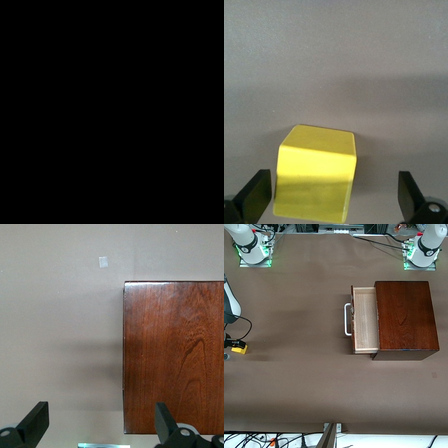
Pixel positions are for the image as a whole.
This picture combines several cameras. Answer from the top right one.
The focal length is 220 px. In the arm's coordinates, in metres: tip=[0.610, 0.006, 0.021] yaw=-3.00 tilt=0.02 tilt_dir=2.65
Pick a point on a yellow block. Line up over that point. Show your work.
Yellow block: at (317, 178)
Going straight down, the gripper lands at: (336, 176)
Offset right in the image ~ -0.012 m
Offset up in the image ~ 0.009 m
Image right, in the arm's axes = (cos(yaw), sin(yaw)) = (cos(-3.00), sin(-3.00)) = (-0.990, -0.141)
Image up, in the arm's axes = (-sin(yaw), cos(yaw)) = (0.141, -0.990)
Move = offset right * image right + offset up * image up = -0.012 * (-0.990, -0.141) + 0.009 * (0.141, -0.990) = (0.013, -0.007) m
Goal = tip + move = (0.610, 0.006) + (0.013, -0.007) = (0.623, -0.001) m
Distance to move = sqrt(0.013**2 + (-0.007)**2) = 0.015 m
Lined up before the move (within 0.02 m)? 0.015 < 0.02, so yes
